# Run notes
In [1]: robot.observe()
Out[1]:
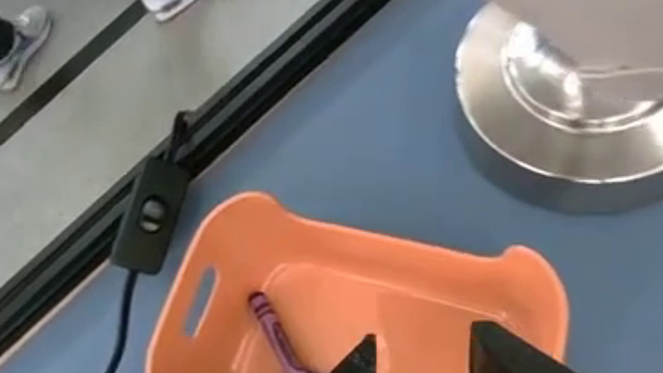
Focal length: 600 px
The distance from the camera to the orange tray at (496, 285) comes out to twenty-five centimetres.
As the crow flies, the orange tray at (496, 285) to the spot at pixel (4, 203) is one hundred fifty centimetres.
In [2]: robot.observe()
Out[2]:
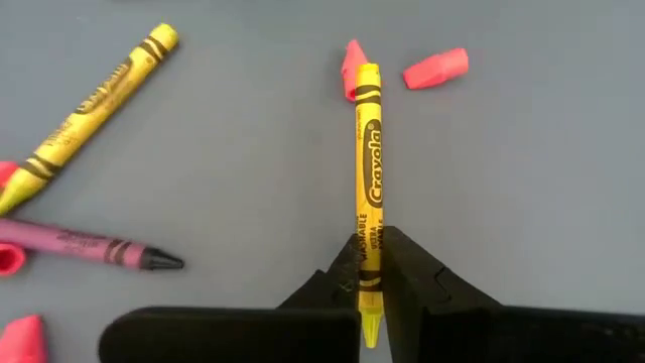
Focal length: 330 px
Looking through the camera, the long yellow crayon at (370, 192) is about ten centimetres away.
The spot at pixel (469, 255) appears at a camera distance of twelve centimetres.
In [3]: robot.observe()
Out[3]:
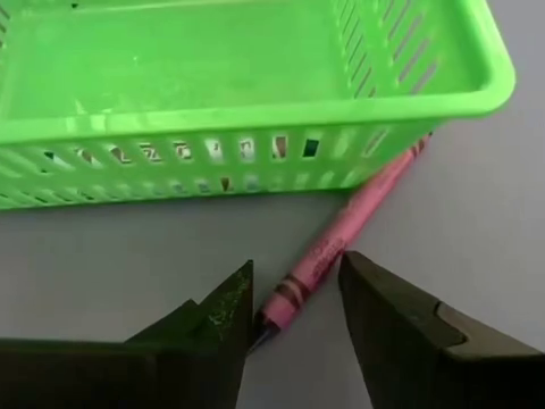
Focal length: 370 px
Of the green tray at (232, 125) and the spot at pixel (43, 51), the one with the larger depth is the spot at pixel (43, 51).
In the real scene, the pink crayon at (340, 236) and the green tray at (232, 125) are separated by five centimetres, point to point.
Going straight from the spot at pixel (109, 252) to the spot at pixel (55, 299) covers two centimetres.
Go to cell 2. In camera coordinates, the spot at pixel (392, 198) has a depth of thirteen centimetres.
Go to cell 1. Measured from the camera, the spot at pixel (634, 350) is twenty-four centimetres away.
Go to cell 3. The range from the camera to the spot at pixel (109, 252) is eleven centimetres.
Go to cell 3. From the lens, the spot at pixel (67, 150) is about seven centimetres away.
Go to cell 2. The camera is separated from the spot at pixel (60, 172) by twelve centimetres.
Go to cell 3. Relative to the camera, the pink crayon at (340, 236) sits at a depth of ten centimetres.
